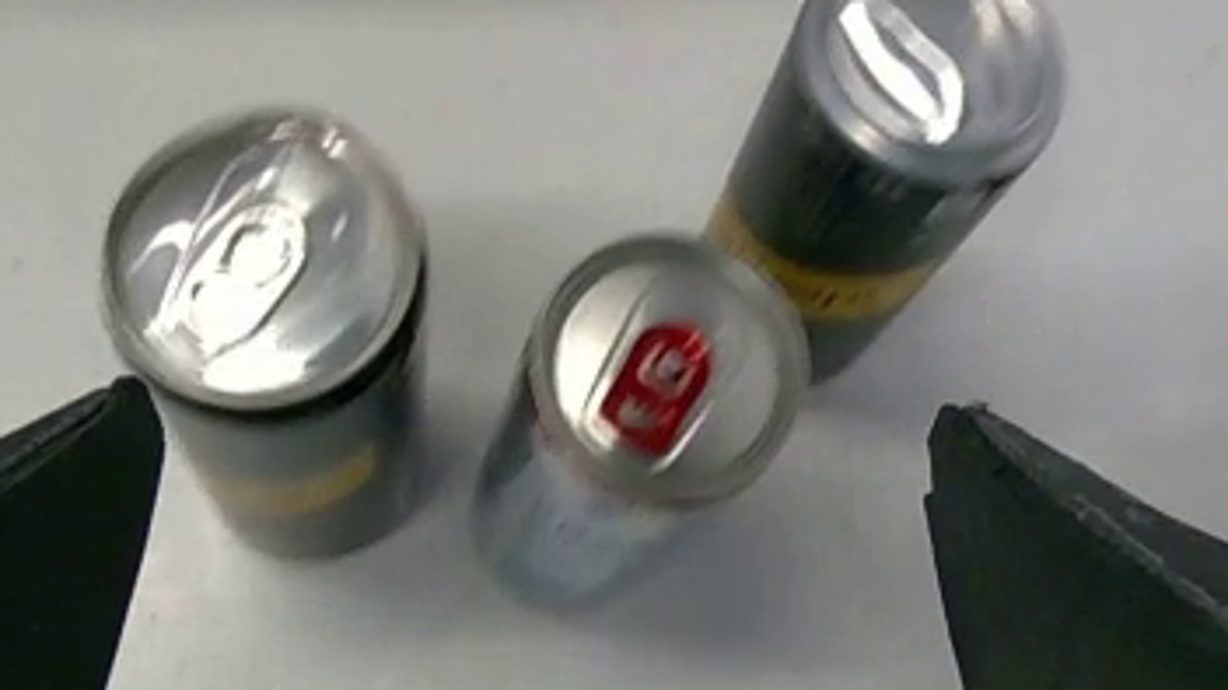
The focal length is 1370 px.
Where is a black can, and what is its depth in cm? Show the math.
Location: (914, 99)
Edge pixels: (780, 60), (970, 226)
Span in pixels = √((970 - 780)² + (226 - 60)²) = 252 px
Actual span ≈ 5.4 cm
Depth = focal length × actual span / span in pixels = 1370 × 5.4 / 252 = 29.4 cm
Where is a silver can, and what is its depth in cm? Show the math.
Location: (662, 366)
Edge pixels: (518, 372), (744, 485)
Span in pixels = √((744 - 518)² + (485 - 372)²) = 253 px
Actual span ≈ 4.6 cm
Depth = focal length × actual span / span in pixels = 1370 × 4.6 / 253 = 24.9 cm
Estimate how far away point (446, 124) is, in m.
0.409
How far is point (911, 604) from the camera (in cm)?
38.0
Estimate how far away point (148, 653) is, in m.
0.341
